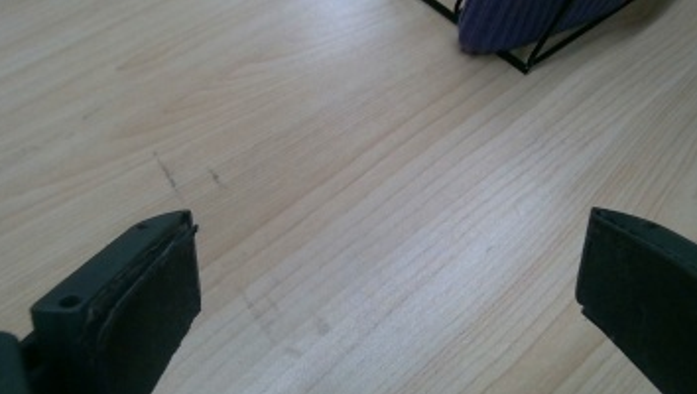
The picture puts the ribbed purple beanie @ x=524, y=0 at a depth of 9 in.
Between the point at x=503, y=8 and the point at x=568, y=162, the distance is 4 in.
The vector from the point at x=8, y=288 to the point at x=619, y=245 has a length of 10 in.
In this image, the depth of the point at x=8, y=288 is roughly 8 in.
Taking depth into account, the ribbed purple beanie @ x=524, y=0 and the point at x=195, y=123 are 8 in apart.
